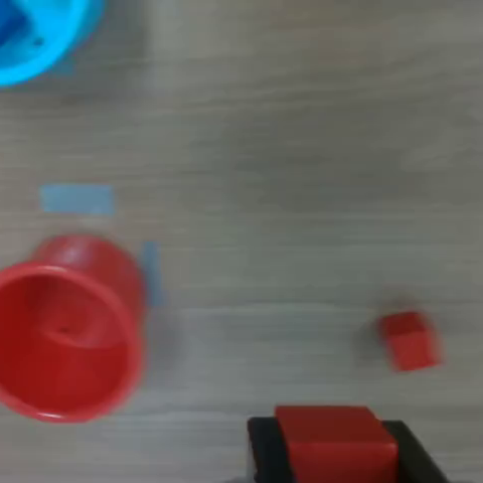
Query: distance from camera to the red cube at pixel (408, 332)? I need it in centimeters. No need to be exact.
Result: I'd say 36 cm.
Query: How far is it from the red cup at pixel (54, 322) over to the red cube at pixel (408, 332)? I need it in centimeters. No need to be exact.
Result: roughly 22 cm
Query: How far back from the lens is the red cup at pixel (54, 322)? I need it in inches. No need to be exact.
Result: The red cup at pixel (54, 322) sits about 15 in away.
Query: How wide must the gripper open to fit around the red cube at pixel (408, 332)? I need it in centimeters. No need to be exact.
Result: Maybe 3 cm.
